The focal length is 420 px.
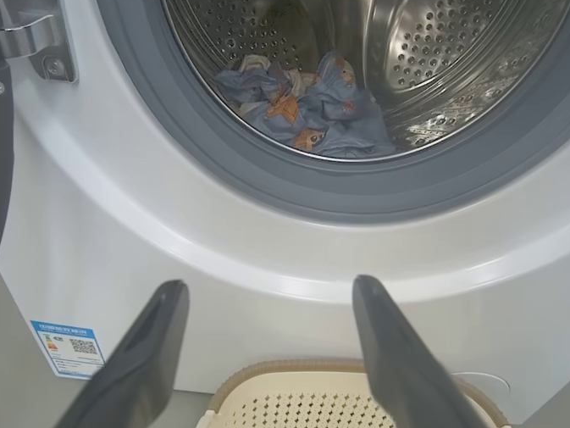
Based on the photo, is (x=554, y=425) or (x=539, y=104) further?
(x=554, y=425)

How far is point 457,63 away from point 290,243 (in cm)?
39.4

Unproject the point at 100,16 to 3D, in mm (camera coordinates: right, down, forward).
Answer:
(-108, -116, 242)

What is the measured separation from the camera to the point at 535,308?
36.9 centimetres

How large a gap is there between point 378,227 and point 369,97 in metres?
0.261

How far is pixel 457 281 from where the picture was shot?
0.363 metres

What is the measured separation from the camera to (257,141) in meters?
0.366

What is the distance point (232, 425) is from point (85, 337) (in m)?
0.178

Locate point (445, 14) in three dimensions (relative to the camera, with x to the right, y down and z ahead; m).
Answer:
(0.211, -0.262, 0.546)

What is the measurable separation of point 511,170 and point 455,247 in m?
0.080

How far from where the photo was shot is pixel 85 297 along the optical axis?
1.277ft

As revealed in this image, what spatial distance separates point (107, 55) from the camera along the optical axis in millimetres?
256

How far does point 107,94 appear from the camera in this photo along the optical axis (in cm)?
27.3

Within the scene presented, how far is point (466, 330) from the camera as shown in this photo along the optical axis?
1.286 feet

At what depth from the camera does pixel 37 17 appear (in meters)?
0.231

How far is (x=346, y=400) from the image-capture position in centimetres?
44.5

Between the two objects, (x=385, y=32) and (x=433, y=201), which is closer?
(x=433, y=201)

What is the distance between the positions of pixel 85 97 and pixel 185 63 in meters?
0.071

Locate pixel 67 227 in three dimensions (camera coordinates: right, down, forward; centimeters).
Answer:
(-17.4, 1.1, 33.1)

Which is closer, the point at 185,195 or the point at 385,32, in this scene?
the point at 185,195

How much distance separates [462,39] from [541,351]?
401 mm
